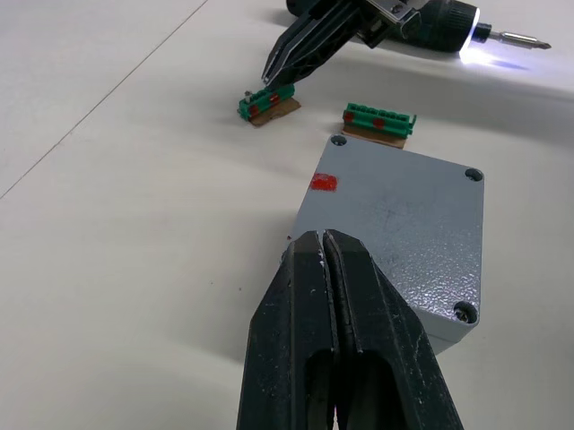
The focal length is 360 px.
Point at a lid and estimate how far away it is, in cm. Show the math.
Pixel: (404, 233)
Endpoints: (295, 219), (481, 267)
Size in the image = √((481 - 295)² + (267 - 219)²) = 192 px
Actual size ≈ 7.1 cm
Distance from the camera = focal length · actual size / size in the image = 360 · 7.1 / 192 = 13.3 cm
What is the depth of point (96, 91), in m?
0.274
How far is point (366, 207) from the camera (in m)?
0.142
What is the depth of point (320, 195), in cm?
14.5
